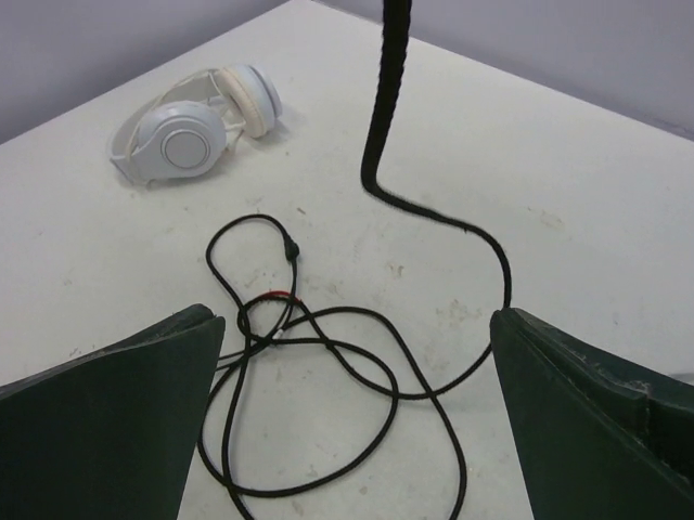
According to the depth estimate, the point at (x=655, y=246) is 41.7 cm from the camera.
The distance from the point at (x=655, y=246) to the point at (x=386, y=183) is 26.4 cm.
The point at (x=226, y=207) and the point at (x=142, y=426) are 41.8 cm apart.
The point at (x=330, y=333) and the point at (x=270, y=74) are 43.3 cm apart.
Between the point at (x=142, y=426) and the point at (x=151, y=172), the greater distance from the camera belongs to the point at (x=151, y=172).
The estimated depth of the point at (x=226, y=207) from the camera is 50.0 cm.
